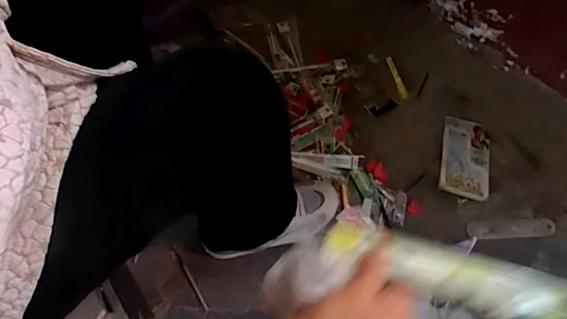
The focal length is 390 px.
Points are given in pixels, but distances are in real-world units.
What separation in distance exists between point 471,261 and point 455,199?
517mm

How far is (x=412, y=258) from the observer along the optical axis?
0.981 feet

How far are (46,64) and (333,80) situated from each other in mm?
617

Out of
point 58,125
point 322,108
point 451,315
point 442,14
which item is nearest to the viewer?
point 58,125

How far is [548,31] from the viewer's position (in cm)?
78.9

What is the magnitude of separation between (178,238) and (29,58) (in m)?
0.46

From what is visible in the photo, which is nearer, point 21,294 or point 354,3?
point 21,294

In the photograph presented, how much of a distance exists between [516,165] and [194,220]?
2.081ft

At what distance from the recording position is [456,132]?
0.81 m

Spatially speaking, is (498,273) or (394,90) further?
(394,90)

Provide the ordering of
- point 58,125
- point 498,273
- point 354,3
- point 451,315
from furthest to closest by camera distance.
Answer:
point 354,3
point 451,315
point 58,125
point 498,273

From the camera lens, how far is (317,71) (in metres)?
0.82

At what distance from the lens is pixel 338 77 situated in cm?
85.1

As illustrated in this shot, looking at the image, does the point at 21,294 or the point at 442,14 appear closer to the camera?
the point at 21,294

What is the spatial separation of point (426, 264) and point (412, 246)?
1.6cm

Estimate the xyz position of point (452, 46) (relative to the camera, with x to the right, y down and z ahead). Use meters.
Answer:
(0.406, -0.270, 0.925)

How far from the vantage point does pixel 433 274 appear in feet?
0.96

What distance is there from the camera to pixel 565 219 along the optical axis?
77.2cm

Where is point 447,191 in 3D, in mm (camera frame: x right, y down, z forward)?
(322, 63, 760)

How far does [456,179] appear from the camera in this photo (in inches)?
30.16

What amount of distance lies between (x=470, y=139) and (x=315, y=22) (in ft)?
1.69

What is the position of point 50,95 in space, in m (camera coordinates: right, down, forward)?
(-0.181, -0.050, 0.310)

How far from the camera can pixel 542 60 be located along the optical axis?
0.84 metres
